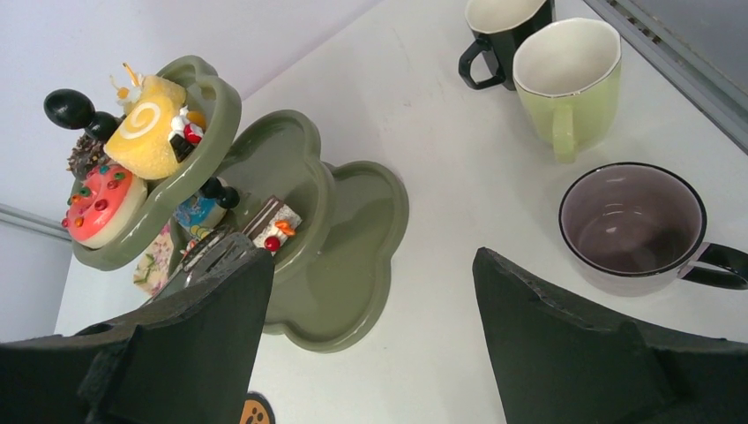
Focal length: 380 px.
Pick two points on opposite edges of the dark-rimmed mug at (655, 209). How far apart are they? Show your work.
Real size: about 8.4 cm
Endpoints: (651, 283), (658, 167)
Size in the image = sqrt((658 - 651)^2 + (283 - 167)^2) = 116 px
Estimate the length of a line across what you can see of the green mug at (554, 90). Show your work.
Real size: about 8.0 cm
Endpoints: (517, 90), (618, 90)
Size in the image = 618 - 517 = 101 px
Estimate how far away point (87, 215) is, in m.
0.269
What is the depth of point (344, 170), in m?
0.533
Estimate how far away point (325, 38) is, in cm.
71.1
